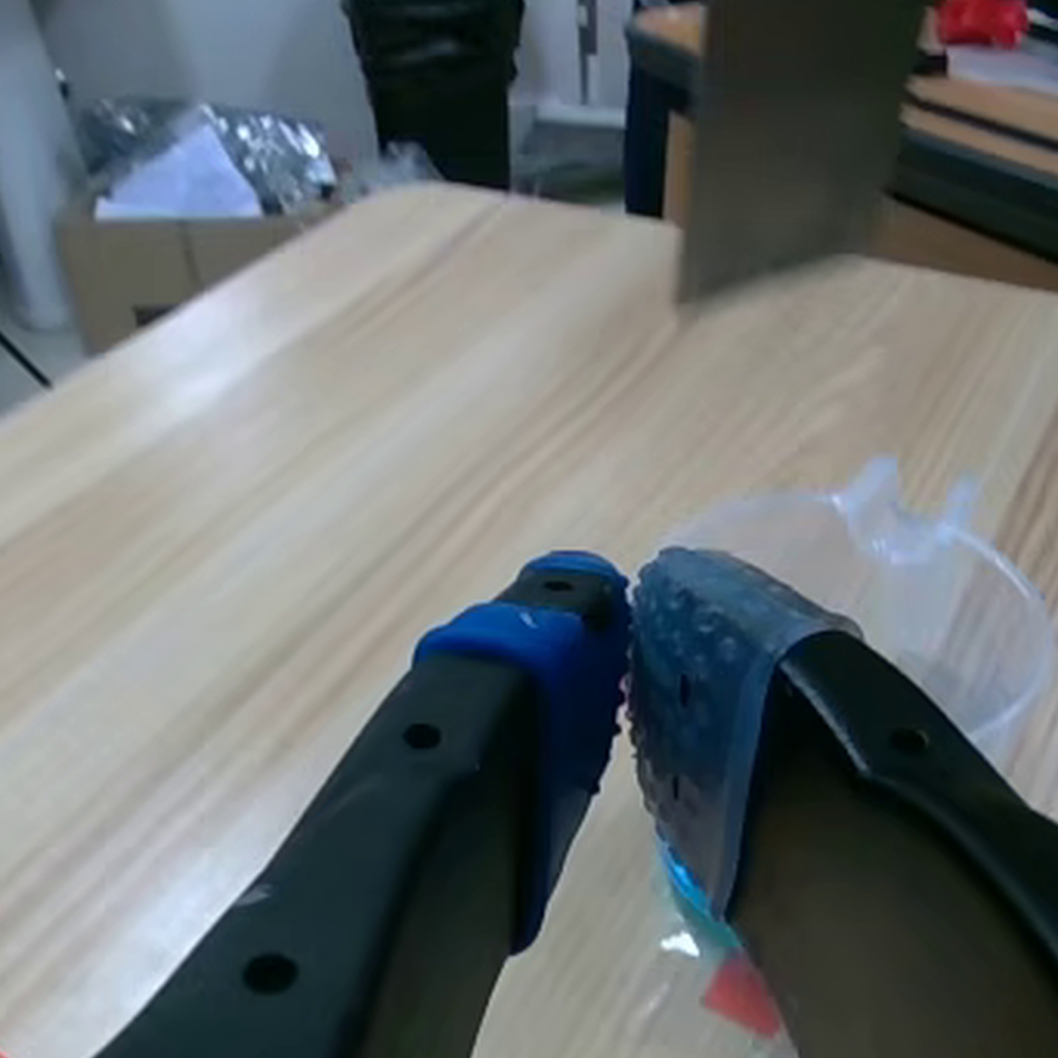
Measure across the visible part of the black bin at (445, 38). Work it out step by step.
Real size ≈ 29.0 cm
Edges: (354, 38), (518, 38)
Size in pixels = 518 − 354 = 164 px
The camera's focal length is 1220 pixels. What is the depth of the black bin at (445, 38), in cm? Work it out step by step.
Distance from the camera = focal length × real size ÷ size in pixels = 1220 × 29.0 ÷ 164 = 215.7 cm
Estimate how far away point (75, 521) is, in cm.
46.5
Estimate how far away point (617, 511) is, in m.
0.46
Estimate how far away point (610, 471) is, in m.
0.47
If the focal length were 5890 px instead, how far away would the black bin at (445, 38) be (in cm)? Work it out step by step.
Distance from the camera = focal length × real size ÷ size in pixels = 5890 × 29.0 ÷ 164 = 1041.5 cm
